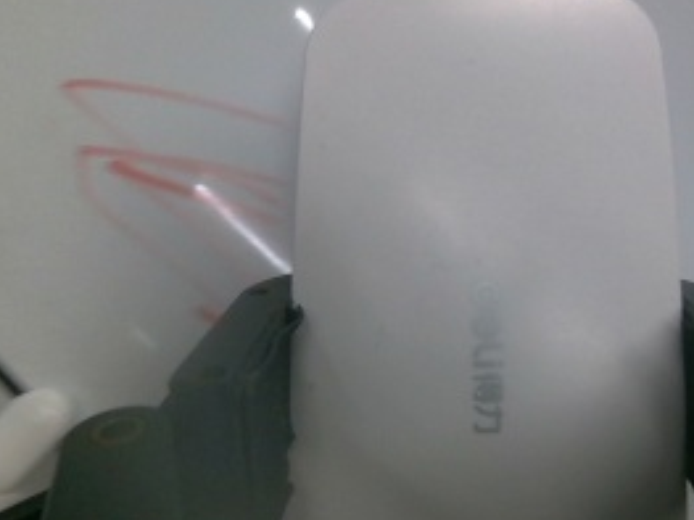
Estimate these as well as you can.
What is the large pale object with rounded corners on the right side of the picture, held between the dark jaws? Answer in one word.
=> Eraser
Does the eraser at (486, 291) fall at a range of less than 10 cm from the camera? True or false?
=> true
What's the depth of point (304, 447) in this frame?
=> Roughly 8.4 cm from the viewpoint.
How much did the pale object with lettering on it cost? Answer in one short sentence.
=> I can't tell its price from the photo.
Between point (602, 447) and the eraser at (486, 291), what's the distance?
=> Looks like 2.7 cm.
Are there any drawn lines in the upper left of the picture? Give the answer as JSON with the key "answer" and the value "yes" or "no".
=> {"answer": "yes"}
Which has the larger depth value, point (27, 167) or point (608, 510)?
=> Point (27, 167) is further.
